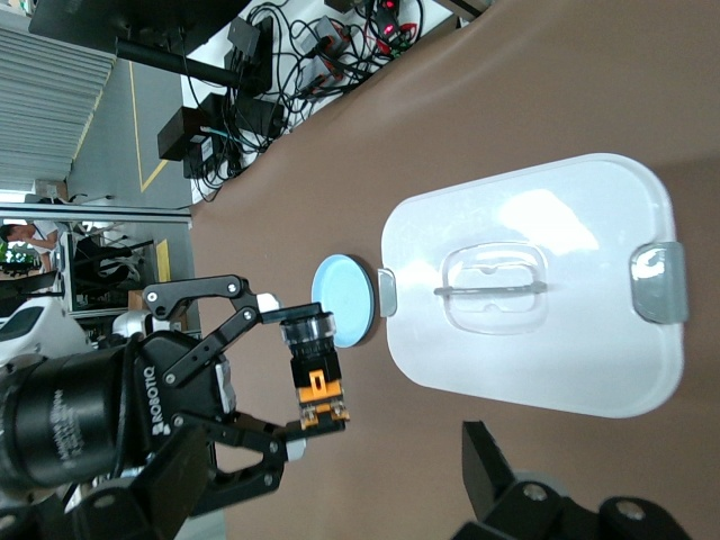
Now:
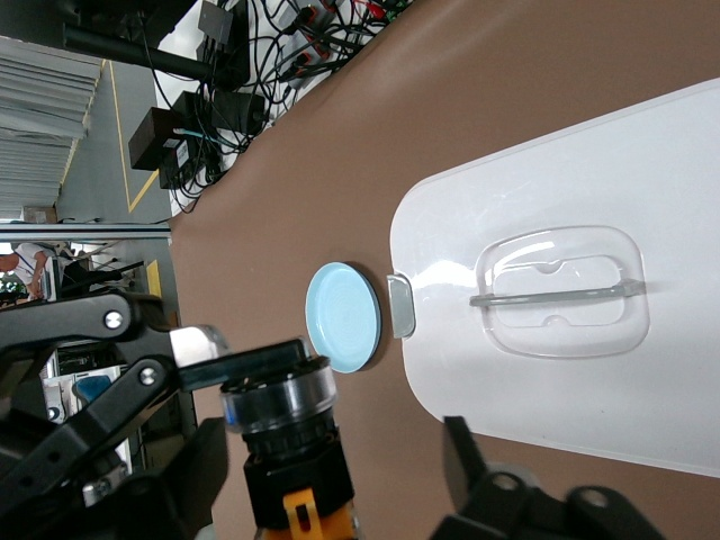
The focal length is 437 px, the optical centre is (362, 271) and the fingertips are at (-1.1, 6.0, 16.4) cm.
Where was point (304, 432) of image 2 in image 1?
[319, 345]
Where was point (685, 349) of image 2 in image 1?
[567, 329]
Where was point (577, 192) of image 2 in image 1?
[510, 219]
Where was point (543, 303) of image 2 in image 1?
[484, 295]
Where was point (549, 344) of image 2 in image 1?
[487, 324]
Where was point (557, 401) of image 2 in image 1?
[489, 364]
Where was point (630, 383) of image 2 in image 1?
[534, 351]
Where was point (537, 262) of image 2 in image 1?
[482, 266]
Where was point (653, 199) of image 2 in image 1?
[554, 229]
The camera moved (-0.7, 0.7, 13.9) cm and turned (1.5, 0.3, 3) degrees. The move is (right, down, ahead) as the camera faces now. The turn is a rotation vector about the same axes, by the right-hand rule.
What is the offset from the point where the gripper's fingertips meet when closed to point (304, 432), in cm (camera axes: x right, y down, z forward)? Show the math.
Match in image 1: (319, 345)
Lens distortion: small
Corrected for the turn = (319, 345) rotated by (-1.5, -0.3, -3) degrees = (321, 359)
Parallax in y = 359 - 432 = -73 px
Pixels from centre = 359 - 271 = 88 px
Depth = (focal length × move down - pixels from centre × move ahead) / parallax = (437 × 0.7 - 88 × 13.9) / (-73) = (305.9 - 1223.2) / (-73) = -917.3 / (-73) = 12.6 cm
Right of the camera = (x - centre x) × depth / focal length = (304 - 362) × 12.6 / 437 = -1.7 cm
Down from the camera = (y - centre y) × depth / focal length = (432 - 271) × 12.6 / 437 = 4.6 cm
From the fingertips = (right, down, depth) - fingertips = (-1.7, 4.6, 12.6) - (-1.1, 6.0, 16.4) = (-0.6, -1.4, -3.8) cm
Between the fingers? maybe
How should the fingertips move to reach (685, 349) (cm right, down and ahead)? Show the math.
Match in image 1: (567, 329)
Lens distortion: small
Corrected for the turn = (567, 329) rotated by (-1.5, -0.3, -3) degrees = (568, 330)
Parallax in x = 568 - 685 = -117 px
Pixels from centre = 568 - 362 = 206 px
Depth = (focal length × move right - pixels from centre × move ahead) / parallax = (437 × (-0.7) - 206 × 13.9) / (-117) = (-305.9 - 2863.4) / (-117) = -3169.3 / (-117) = 27.1 cm
Right of the camera ≈ 20.3 cm
Down from the camera ≈ 4.9 cm
From the fingertips = (right, down, depth) - fingertips = (20.3, 4.9, 27.1) - (-1.1, 6.0, 16.4) = (21.4, -1.1, 10.7) cm
Between the fingers? no
